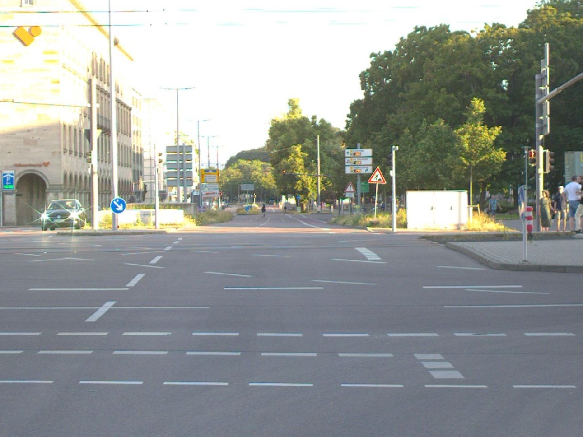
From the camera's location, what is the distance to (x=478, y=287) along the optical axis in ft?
75.0

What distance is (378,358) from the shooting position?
14.4 metres

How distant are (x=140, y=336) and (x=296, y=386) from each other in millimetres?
4202

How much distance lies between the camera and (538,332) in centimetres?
1678

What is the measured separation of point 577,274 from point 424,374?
40.9 ft

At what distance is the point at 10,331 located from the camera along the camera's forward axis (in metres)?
16.6

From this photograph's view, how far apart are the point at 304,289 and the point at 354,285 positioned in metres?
1.05

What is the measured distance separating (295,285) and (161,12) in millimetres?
13924

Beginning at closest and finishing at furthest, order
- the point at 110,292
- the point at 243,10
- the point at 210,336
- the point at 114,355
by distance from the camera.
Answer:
the point at 114,355
the point at 210,336
the point at 110,292
the point at 243,10

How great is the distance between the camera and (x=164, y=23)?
3860cm

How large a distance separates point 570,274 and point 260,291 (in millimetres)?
5830

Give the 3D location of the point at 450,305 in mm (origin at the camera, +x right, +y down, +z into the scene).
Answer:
(2042, 1117, 19901)

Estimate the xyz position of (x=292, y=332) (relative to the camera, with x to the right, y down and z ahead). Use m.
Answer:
(0.01, 1.23, 16.69)

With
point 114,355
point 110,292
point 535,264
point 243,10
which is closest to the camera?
point 114,355

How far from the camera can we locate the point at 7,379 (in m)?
12.5

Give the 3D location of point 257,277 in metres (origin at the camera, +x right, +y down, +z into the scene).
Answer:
(-0.56, 0.97, 25.40)

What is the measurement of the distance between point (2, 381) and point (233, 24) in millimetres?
27291

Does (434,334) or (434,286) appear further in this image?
(434,286)

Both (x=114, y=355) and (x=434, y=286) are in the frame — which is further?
(x=434, y=286)

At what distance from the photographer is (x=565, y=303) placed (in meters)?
20.2

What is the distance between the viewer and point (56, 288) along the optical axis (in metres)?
23.2

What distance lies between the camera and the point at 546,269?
2585cm
